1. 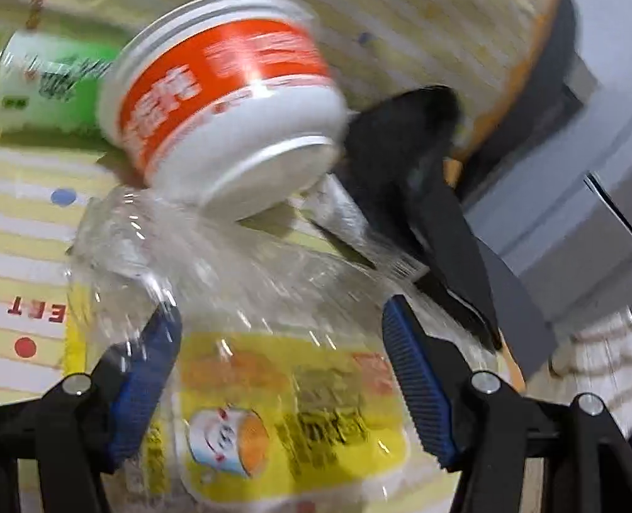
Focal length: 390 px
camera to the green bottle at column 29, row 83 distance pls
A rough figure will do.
162mm.
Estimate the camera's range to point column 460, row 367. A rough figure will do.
89mm.
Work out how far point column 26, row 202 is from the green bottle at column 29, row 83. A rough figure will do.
71mm.
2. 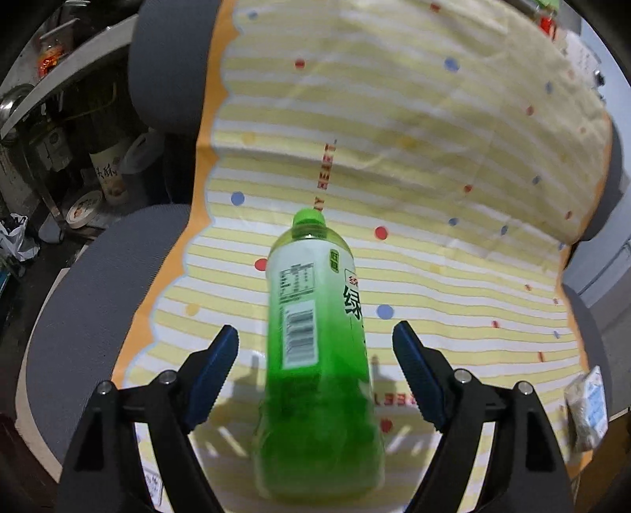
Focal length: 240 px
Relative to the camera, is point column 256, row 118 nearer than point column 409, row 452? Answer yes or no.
No.
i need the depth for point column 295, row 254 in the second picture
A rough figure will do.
152mm.
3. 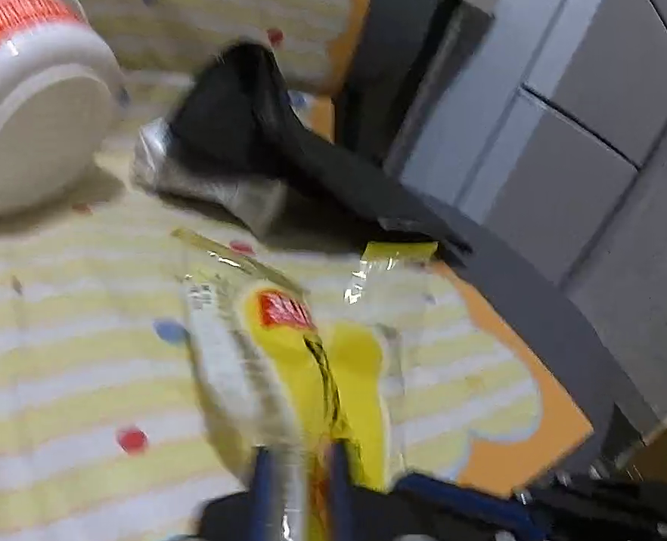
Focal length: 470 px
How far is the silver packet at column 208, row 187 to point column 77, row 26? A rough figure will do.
133mm.
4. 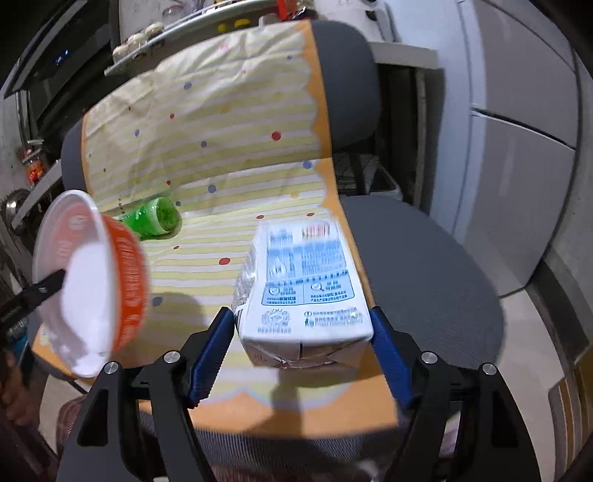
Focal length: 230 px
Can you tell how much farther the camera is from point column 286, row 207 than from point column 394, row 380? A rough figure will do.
298mm.
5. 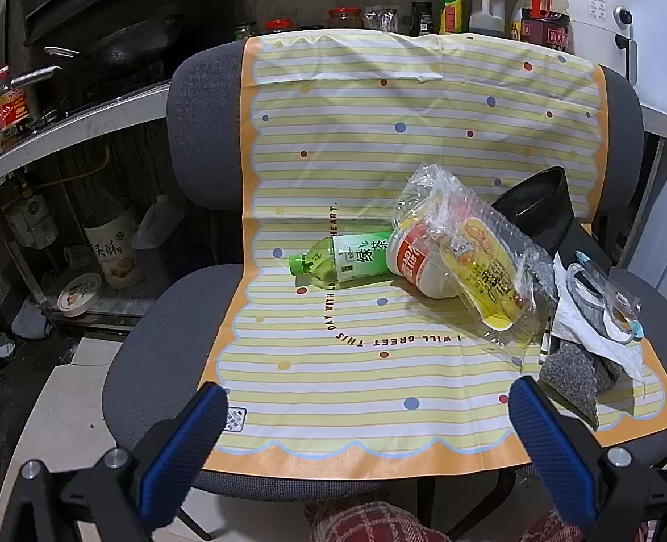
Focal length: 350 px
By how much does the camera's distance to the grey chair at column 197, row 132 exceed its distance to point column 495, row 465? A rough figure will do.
235mm.
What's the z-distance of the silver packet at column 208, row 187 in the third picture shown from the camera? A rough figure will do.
286mm.
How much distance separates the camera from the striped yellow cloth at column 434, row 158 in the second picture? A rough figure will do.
201mm.
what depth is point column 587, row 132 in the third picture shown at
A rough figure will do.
669mm.
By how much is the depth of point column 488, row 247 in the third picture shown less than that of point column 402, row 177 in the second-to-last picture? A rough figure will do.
186mm.
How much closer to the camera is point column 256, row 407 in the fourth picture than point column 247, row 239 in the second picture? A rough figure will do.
109mm.
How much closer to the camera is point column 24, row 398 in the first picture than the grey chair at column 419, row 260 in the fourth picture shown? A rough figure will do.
95mm.
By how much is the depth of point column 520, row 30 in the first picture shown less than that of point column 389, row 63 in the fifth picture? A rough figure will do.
113mm.
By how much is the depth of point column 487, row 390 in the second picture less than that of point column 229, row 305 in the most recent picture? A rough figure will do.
415mm.
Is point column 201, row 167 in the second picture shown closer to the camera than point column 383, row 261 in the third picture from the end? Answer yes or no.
Yes.
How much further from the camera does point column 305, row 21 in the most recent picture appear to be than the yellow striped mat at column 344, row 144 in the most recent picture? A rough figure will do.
289mm.
